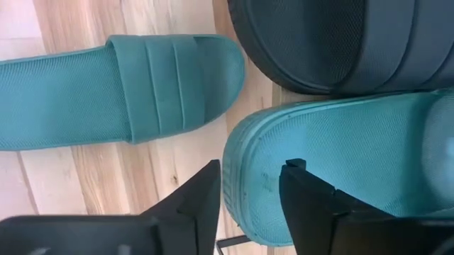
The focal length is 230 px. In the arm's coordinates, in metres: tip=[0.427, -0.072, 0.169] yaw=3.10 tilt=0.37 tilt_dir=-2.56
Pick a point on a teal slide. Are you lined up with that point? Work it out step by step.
Teal slide: at (340, 163)
Spot straight below the gripper: (246, 165)
Gap right in the image ≈ 0.063 m
Gap up in the image ≈ -0.005 m
Image right, in the arm's axes = (cos(yaw), sin(yaw)) = (cos(3.10), sin(3.10)) = (-0.999, 0.042)
Image up, in the arm's axes = (-sin(yaw), cos(yaw)) = (-0.042, -0.999)
Move = gap right * image right + gap up * image up = 0.063 * (-0.999, 0.042) + (-0.005) * (-0.042, -0.999) = (-0.063, 0.008) m
New position = tip + move = (0.427, -0.072) + (-0.063, 0.008) = (0.364, -0.064) m
Distance to move = sqrt((-0.063)^2 + 0.008^2) = 0.064 m
Lined up (within 0.02 m)? 0.064 >= 0.02, so no
